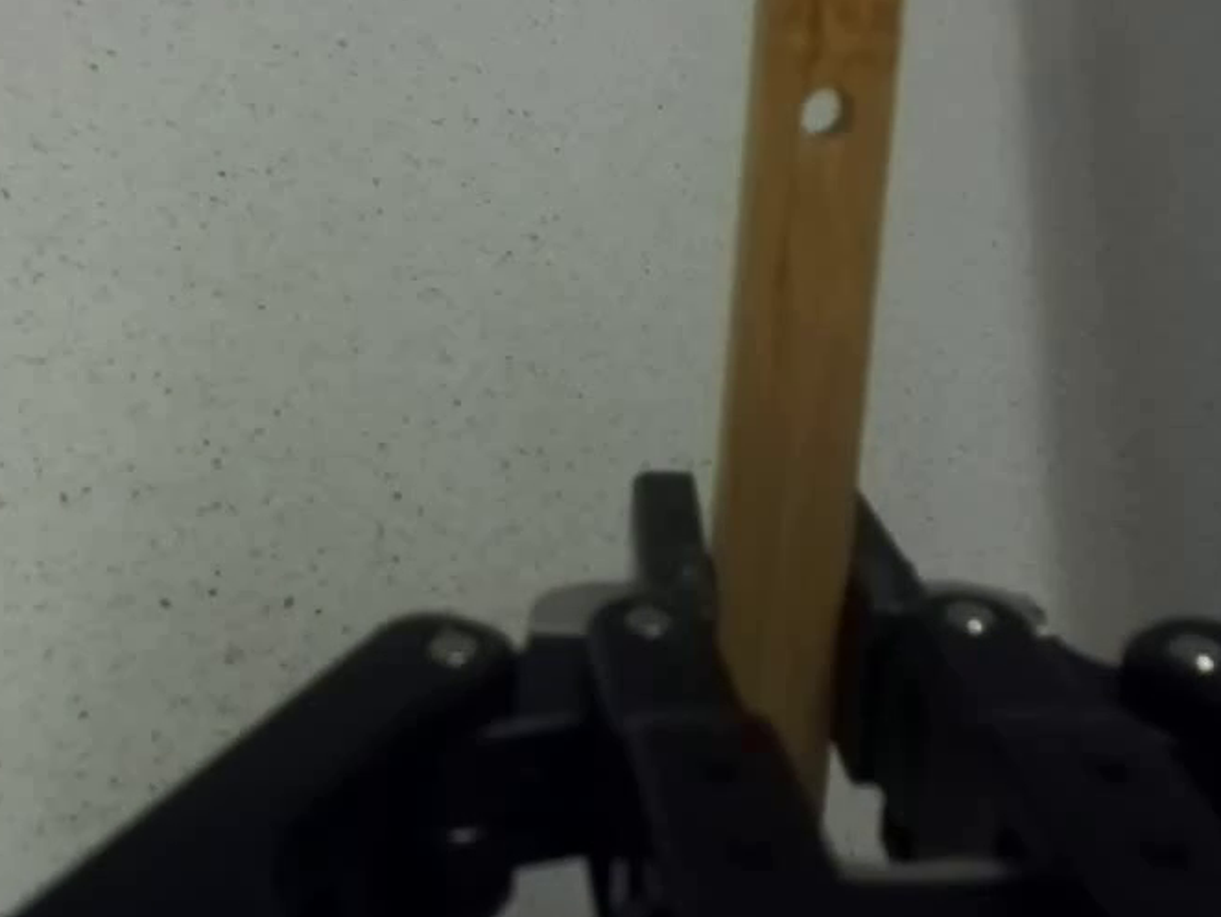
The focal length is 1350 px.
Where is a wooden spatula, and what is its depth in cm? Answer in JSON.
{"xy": [808, 292], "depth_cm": 13.1}
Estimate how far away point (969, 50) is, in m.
0.55
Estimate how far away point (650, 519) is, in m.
0.15
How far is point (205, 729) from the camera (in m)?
0.27
